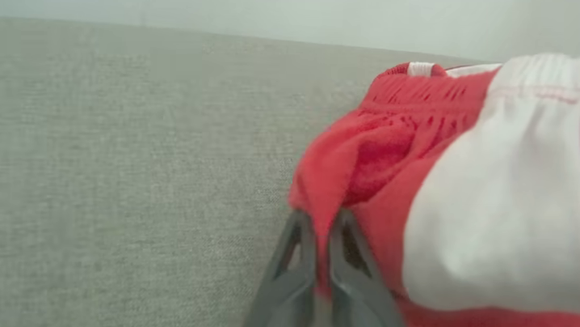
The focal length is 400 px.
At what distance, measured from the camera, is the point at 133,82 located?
22.4cm

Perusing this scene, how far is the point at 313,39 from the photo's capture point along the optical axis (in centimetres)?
54.3

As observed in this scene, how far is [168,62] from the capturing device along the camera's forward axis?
253 mm

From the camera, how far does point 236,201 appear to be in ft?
0.554

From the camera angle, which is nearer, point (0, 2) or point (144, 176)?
point (144, 176)

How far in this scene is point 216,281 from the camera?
0.137 metres

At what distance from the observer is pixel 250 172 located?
0.186 m

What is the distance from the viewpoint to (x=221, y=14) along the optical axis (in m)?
0.489

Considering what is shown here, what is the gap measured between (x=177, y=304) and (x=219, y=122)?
0.356 feet

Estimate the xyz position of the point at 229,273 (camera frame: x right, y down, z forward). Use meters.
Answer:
(-0.022, 0.040, 0.141)

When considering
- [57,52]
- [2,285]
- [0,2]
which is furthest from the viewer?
[0,2]

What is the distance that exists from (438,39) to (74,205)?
59.0cm

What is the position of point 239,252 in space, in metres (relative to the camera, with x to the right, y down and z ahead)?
(-0.019, 0.034, 0.149)

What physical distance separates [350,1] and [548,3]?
1.165ft

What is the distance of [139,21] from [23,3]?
0.112 m

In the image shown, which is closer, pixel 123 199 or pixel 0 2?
pixel 123 199

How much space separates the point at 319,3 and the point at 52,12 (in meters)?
0.303

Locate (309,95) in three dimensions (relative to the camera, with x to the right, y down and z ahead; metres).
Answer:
(0.014, -0.044, 0.264)

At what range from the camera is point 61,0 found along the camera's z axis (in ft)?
1.405

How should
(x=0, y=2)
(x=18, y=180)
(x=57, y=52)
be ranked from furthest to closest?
(x=0, y=2), (x=57, y=52), (x=18, y=180)

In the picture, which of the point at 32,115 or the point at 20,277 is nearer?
the point at 20,277

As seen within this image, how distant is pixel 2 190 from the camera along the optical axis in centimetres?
14.5

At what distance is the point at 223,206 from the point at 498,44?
2.131 feet
